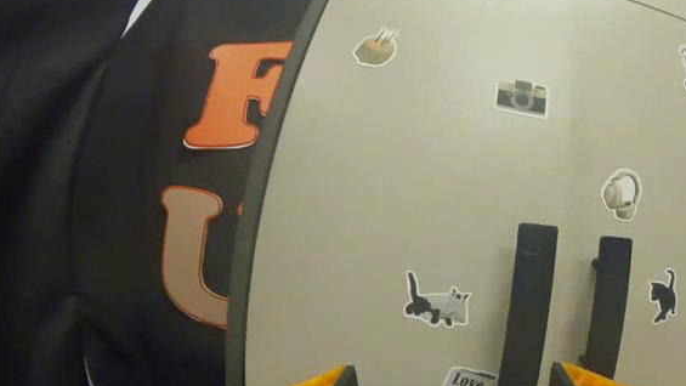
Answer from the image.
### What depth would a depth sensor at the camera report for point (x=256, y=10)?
94.4 centimetres.

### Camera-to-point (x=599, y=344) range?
21.2 centimetres.

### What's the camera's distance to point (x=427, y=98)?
31.1 centimetres.

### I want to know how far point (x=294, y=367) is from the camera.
27.7 centimetres.

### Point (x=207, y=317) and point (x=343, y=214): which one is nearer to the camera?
Point (x=343, y=214).

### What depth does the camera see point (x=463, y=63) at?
31.5 centimetres.

